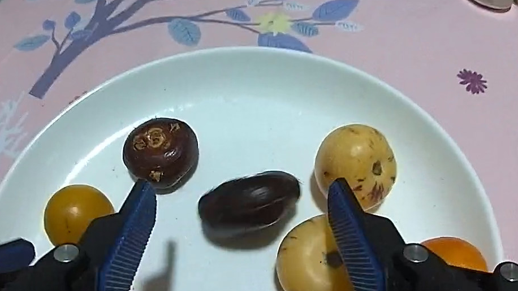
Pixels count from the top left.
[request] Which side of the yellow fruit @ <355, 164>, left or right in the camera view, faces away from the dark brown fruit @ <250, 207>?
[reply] Right
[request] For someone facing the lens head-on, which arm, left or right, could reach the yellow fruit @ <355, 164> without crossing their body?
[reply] Left
